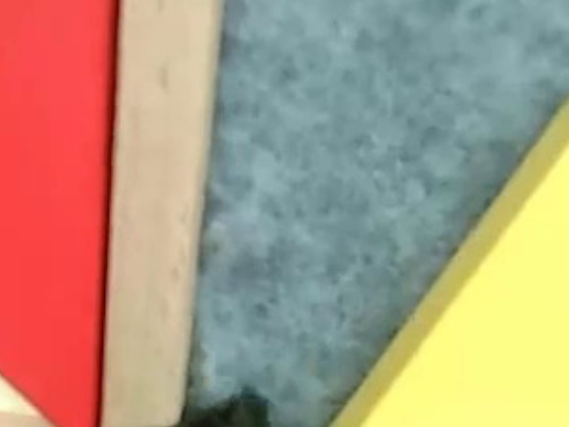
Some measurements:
(1) I'd like to know the distance between the spot at pixel x=434, y=204 and the spot at pixel x=398, y=194. Measure in inches. Use a full sentence.
Solution: The spot at pixel x=398, y=194 lies at a distance from the spot at pixel x=434, y=204 of about 0.2 inches.
(2) Depth to the spot at pixel x=462, y=117, please. Measure in inches. Use a full sentence.
Solution: The spot at pixel x=462, y=117 lies at roughly 3.8 inches from the camera.
(3) Quick one: depth of the spot at pixel x=260, y=303? Measure in inches. Use a full sentence.
Solution: The spot at pixel x=260, y=303 sits 4.3 inches from the camera.
(4) Give me the depth of the spot at pixel x=230, y=316. Measure in inches. Use a full sentence.
Solution: Along the camera's viewing axis, the spot at pixel x=230, y=316 is 4.3 inches out.
(5) Could you estimate how far the spot at pixel x=87, y=230 is from the camera? Measure in inches. Use a full sentence.
Solution: The distance from the camera to the spot at pixel x=87, y=230 is 3.8 inches.
(6) What's the distance between the spot at pixel x=462, y=117 and the spot at pixel x=230, y=316? Measure in inches. Use a full sentence.
Solution: The segment joining the spot at pixel x=462, y=117 and the spot at pixel x=230, y=316 has a length of 1.5 inches.
(7) What is the distance between the camera and the spot at pixel x=434, y=204? Measure in inches. Use a full sentence.
Solution: The spot at pixel x=434, y=204 has a depth from the camera of 4.0 inches.
(8) Find the distance between the spot at pixel x=398, y=194 and the camera. Measure in inches. Use a full sentence.
Solution: Judging by eye, the spot at pixel x=398, y=194 is 4.0 inches from the camera.
